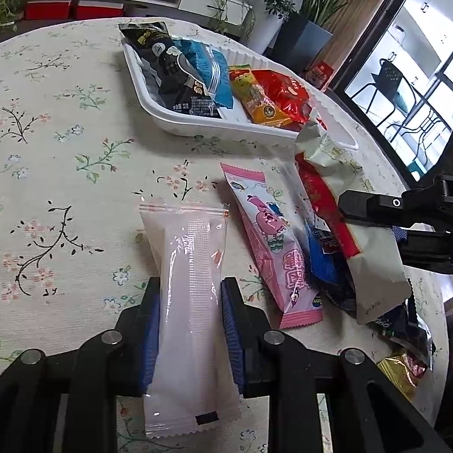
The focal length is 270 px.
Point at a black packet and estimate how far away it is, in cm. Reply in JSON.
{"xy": [169, 69], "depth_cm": 20.6}
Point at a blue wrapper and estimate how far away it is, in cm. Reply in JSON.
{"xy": [324, 261], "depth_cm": 16.2}
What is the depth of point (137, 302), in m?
0.129
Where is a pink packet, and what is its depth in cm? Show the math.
Location: (270, 243)
Edges: (251, 249), (294, 233)
Span in pixels = sqrt((294 - 251)**2 + (249 - 233)**2) = 46 px
Physical span ~ 2.9 cm
Distance from the camera = focal length * physical span / span in pixels = 270 * 2.9 / 46 = 17.0 cm
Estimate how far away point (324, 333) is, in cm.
15.1
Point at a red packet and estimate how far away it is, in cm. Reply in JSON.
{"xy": [283, 95], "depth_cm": 28.0}
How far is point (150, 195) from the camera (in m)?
0.168
